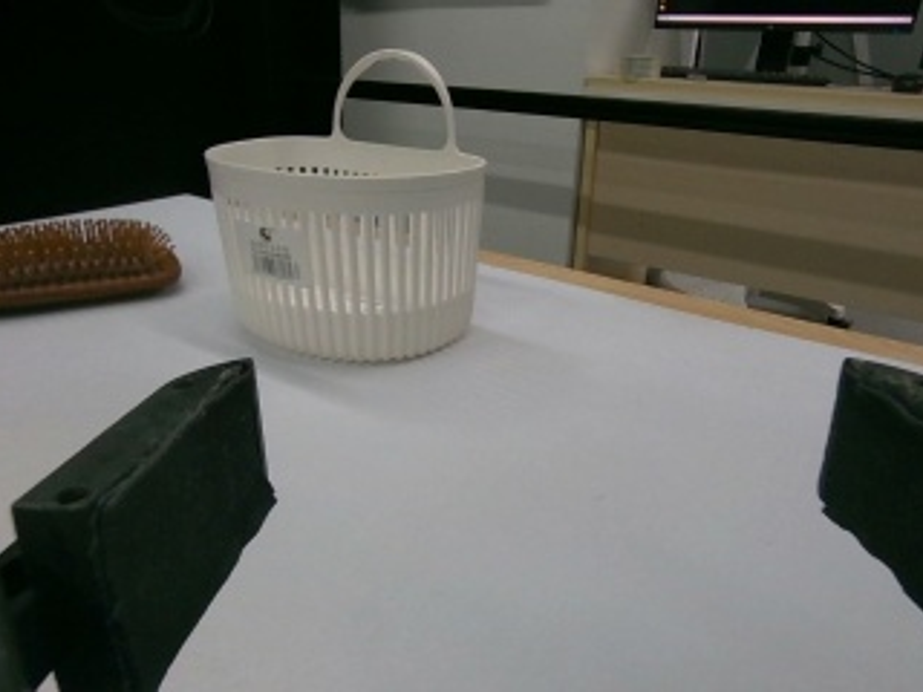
the basket, width
(A) 14.5 cm
(B) 4.6 cm
(C) 8.1 cm
(D) 2.6 cm
(A)
The basket at pixel (347, 246) is how far from the cabinet at pixel (811, 203)?
(A) 125.0 cm
(B) 73.3 cm
(A)
The hairbrush and the basket: which of them is farther from the lens?
(A) the basket
(B) the hairbrush
(B)
camera to the cabinet distance pls
(A) 248.3 cm
(B) 66.5 cm
(C) 128.5 cm
(C)
